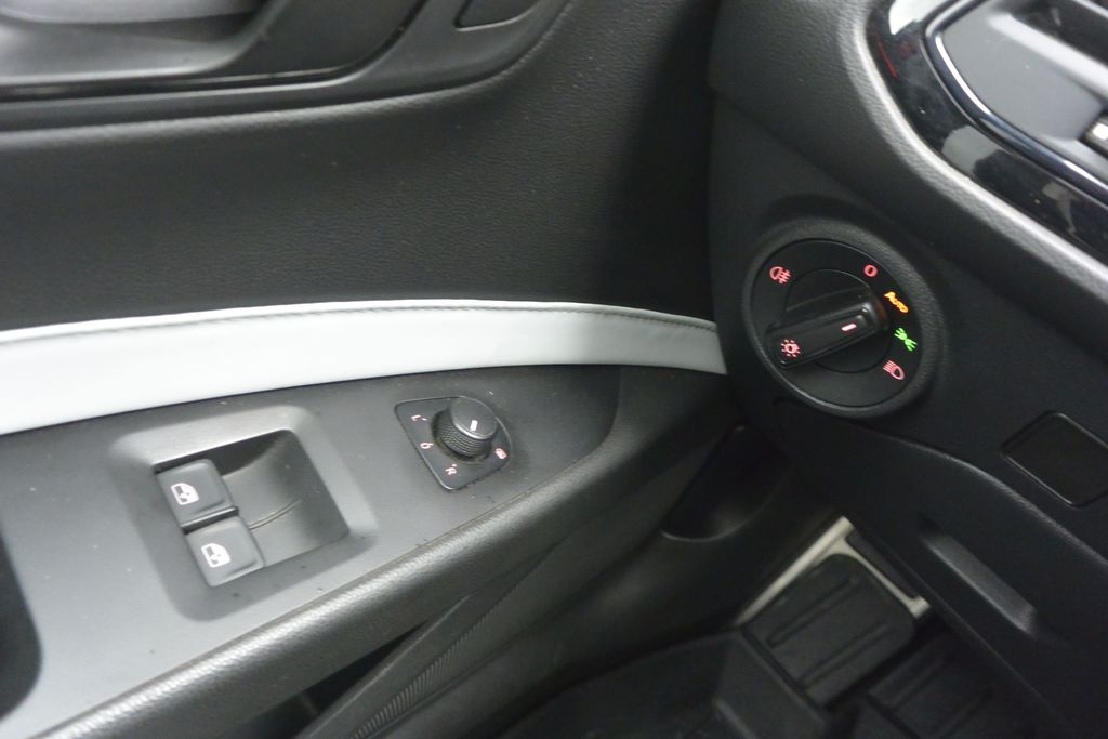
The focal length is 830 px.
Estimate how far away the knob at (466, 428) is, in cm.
36.1
